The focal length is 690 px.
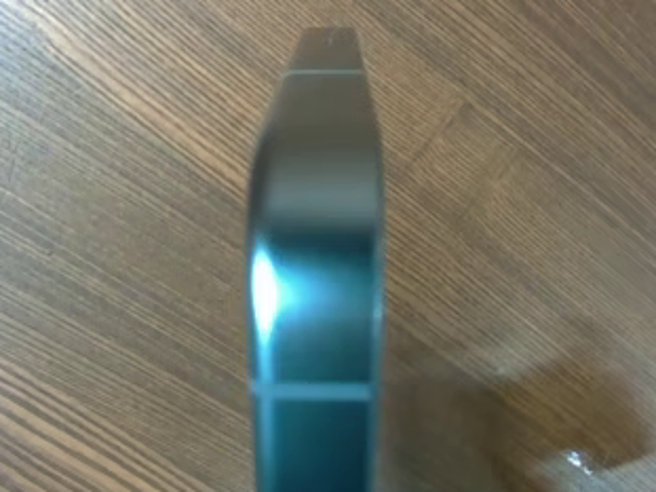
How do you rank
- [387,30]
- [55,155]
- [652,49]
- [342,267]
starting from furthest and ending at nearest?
[652,49] > [387,30] > [55,155] > [342,267]

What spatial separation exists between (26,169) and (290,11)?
0.437 ft

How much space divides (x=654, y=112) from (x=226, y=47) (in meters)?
0.21

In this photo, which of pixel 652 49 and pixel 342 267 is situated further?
pixel 652 49

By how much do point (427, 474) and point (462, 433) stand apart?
0.03m

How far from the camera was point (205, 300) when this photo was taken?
0.32 meters

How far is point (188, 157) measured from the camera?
1.008 feet

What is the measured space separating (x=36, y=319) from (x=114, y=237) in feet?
0.17

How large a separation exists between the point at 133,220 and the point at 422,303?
0.14 meters

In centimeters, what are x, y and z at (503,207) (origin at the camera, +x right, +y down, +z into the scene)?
(8.6, -1.8, 34.0)

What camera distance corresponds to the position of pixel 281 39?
309 millimetres

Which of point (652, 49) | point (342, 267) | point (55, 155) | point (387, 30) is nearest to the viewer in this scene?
point (342, 267)

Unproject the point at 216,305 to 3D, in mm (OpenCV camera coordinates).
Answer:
(-52, 28, 318)

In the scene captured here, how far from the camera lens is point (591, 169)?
1.137 ft

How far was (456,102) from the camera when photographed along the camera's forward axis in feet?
1.08

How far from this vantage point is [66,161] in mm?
297

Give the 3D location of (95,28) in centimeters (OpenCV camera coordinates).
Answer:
(-9.8, -9.1, 29.3)

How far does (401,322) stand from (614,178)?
13.1 centimetres

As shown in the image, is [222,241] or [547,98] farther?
[547,98]

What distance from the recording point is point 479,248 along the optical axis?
0.34 m

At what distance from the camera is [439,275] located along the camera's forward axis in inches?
13.32

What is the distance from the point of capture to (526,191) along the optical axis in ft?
1.12
